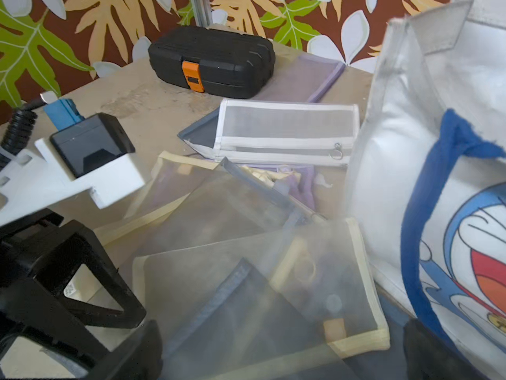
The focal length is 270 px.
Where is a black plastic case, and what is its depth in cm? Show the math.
Location: (211, 60)
Endpoints: (148, 51), (273, 72)
Span in the image = sqrt((273 - 148)^2 + (72 - 51)^2) = 127 px
Physical span ≈ 25.5 cm
Distance from the camera = focal length * physical span / span in the image = 270 * 25.5 / 127 = 54.2 cm
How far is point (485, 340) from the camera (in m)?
0.239
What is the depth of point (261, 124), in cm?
41.2
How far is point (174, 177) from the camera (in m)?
0.390
